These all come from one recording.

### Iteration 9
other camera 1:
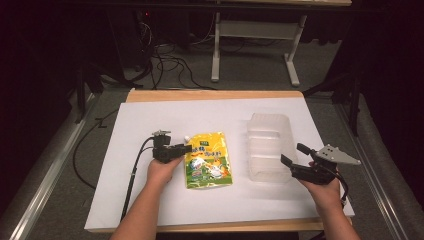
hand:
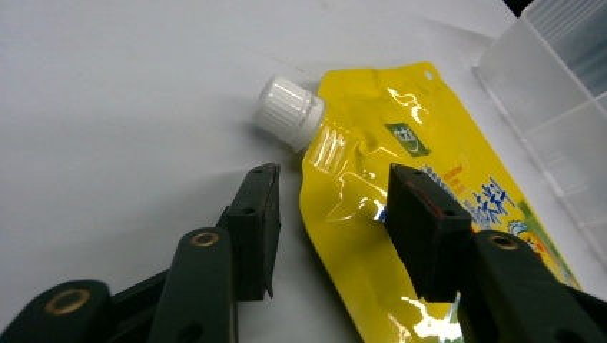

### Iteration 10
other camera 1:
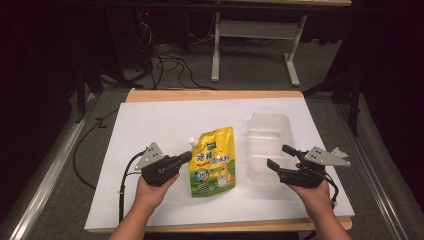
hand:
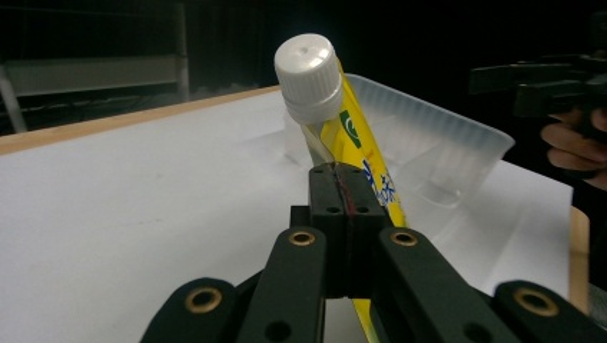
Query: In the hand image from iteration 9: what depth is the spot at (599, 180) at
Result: 211 mm
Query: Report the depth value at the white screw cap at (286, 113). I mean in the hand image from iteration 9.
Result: 113 mm
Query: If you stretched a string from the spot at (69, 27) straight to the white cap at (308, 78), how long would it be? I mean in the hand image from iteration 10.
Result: 1661 mm
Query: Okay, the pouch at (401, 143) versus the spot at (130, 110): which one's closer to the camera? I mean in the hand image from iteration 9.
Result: The spot at (130, 110)
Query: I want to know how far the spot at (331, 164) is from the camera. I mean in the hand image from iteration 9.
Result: 117 mm
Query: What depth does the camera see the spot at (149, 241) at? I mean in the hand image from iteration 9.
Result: 90 mm
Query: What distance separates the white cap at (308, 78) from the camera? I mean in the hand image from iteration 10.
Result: 107 mm
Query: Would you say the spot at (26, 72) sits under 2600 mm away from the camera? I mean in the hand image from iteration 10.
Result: Yes
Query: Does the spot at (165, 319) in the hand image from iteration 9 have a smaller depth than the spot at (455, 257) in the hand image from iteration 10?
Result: Yes
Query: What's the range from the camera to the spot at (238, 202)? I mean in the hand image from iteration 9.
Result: 74 mm
